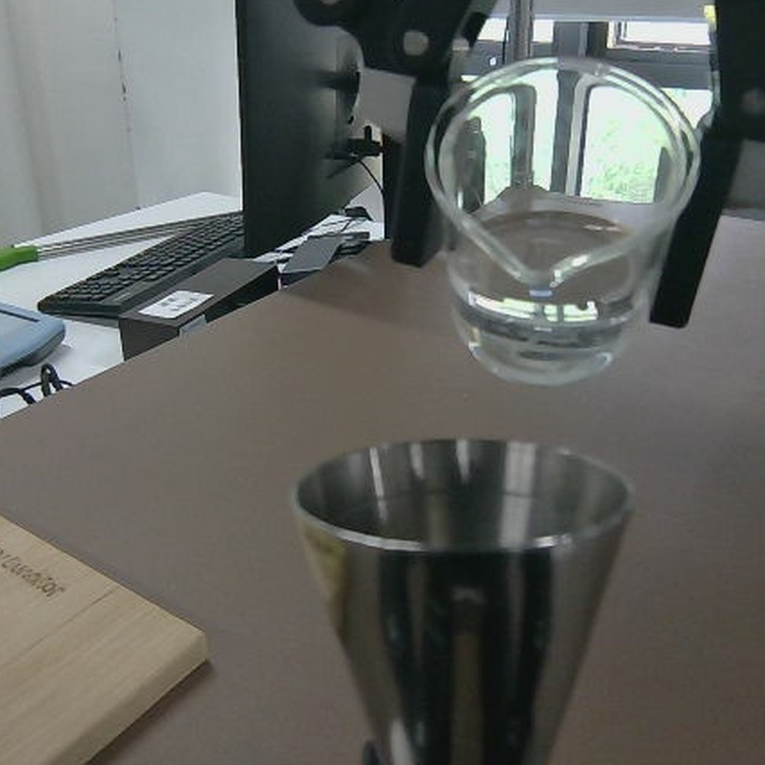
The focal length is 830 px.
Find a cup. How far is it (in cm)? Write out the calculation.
Position in the image: (561, 164)
Opposite edges: (487, 365), (597, 61)
Span in pixels = √((597 − 487)² + (365 − 61)²) = 323 px
True span ≈ 6.2 cm
Distance = focal length × true span ÷ span in pixels = 830 × 6.2 ÷ 323 = 15.9 cm
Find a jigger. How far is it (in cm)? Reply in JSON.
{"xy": [460, 553], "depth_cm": 10.8}
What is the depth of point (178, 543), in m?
0.504
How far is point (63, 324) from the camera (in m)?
0.989
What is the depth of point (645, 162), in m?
0.154
